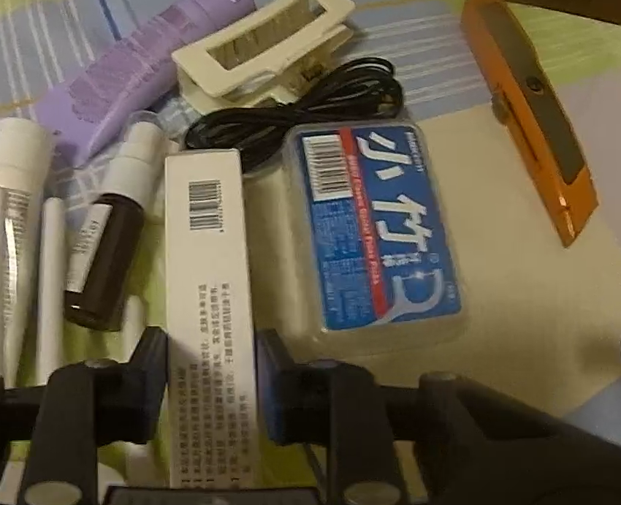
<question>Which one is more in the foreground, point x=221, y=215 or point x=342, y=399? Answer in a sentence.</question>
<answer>It's point x=342, y=399.</answer>
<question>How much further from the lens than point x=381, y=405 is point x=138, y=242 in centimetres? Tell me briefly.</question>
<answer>11 centimetres, approximately.</answer>
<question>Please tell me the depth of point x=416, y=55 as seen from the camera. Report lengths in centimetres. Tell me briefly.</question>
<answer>Maybe 26 centimetres.</answer>
